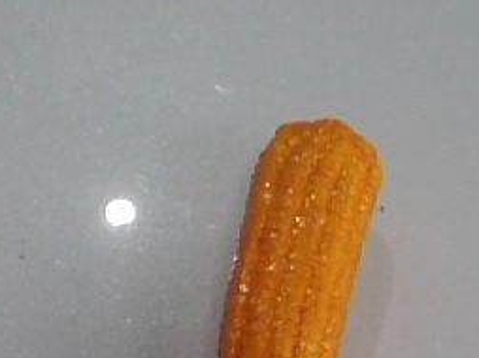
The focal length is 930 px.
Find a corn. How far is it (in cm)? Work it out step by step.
Location: (317, 176)
Opposite edges: (231, 287), (346, 316)
Size in pixels = √((346 − 231)² + (316 − 287)²) = 119 px
Physical size ≈ 4.0 cm
Depth = focal length × physical size / size in pixels = 930 × 4.0 / 119 = 31.3 cm
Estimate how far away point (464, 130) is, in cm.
38.5
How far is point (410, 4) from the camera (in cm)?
41.7
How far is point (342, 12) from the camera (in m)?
0.415
